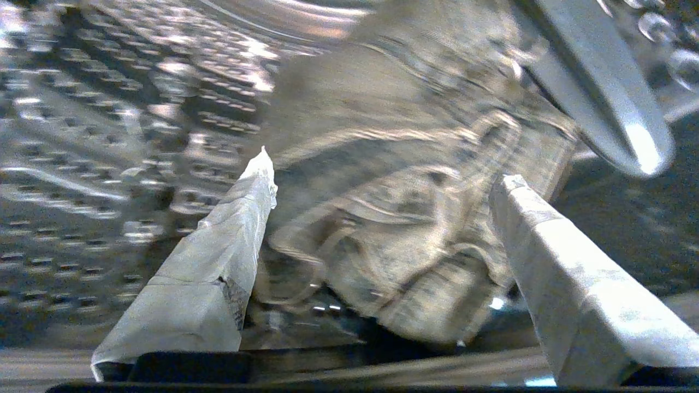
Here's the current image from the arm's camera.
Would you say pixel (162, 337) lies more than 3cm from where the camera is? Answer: yes
